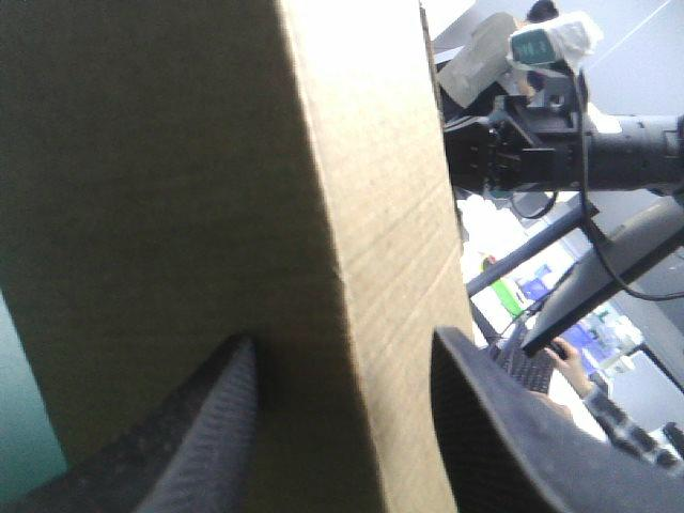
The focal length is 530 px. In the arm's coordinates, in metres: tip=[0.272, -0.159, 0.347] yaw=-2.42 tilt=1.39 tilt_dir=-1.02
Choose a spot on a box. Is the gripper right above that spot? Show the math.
Box: at (160, 160)
Going straight down, the gripper lands at: (345, 369)
Error right in the picture ~ -0.057 m
Error up in the picture ~ 0.021 m
Picture right, in the arm's axes = (cos(yaw), sin(yaw)) = (cos(-2.42), sin(-2.42)) = (-0.751, -0.661)
Picture up, in the arm's axes = (-sin(yaw), cos(yaw)) = (0.661, -0.751)
Move = error right * picture right + error up * picture up = -0.057 * (-0.751, -0.661) + 0.021 * (0.661, -0.751) = (0.057, 0.022) m
Target = tip + move = (0.272, -0.159) + (0.057, 0.022) = (0.329, -0.137) m
Length of the move = sqrt(0.057**2 + 0.022**2) = 0.061 m
Lined up (within 0.02 m)? 0.061 >= 0.02, so no
